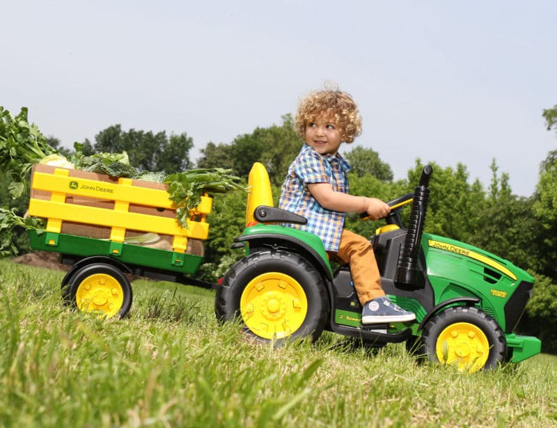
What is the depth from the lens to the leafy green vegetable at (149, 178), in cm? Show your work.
Edge pixels: (138, 175), (165, 178)
Physical span parallel to the image plane: about 24.3 cm
Apparent span = sqrt((165 - 138)^2 + (178 - 175)^2) = 27 px
Focal length: about 620 px
Distance from the camera = focal length * physical span / apparent span = 620 * 24.3 / 27 = 558.0 cm
